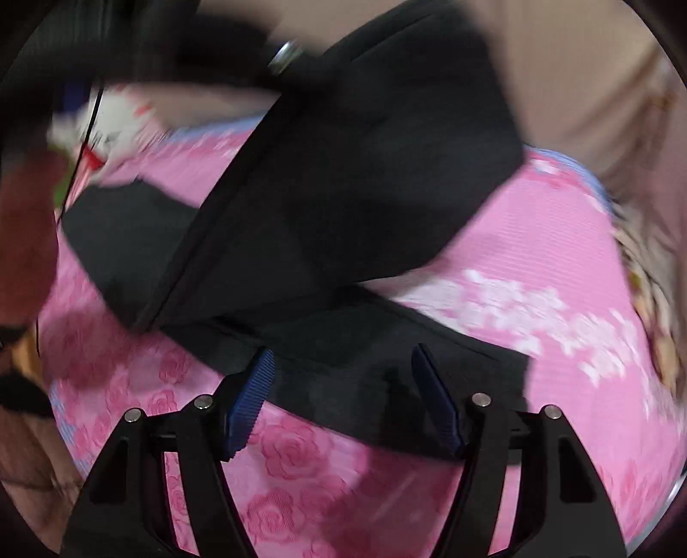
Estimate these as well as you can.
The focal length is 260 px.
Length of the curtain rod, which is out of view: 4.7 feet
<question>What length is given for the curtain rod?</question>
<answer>The curtain rod's length is given as 4.7 feet.</answer>
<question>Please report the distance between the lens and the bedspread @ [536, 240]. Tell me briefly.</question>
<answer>Seen from the camera, the bedspread @ [536, 240] lies at a depth of 18.7 cm.</answer>
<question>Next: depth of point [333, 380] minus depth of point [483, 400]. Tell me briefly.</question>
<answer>Measured from the camera, point [333, 380] sits behind point [483, 400] by 7.1 cm.</answer>
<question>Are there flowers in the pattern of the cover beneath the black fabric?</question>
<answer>Yes, there are.</answer>
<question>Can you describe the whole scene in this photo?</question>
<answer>A piece of black fabric is partly lifted above a pink surface covered with a floral pattern, and some of it looks blurred. Two black gripper fingers with blue pads reach in from the bottom edge, and beige cloth hangs in the background.</answer>
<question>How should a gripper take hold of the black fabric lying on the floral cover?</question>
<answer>Pinch a single edge of it gently and lift slowly so it doesn't bunch up.</answer>
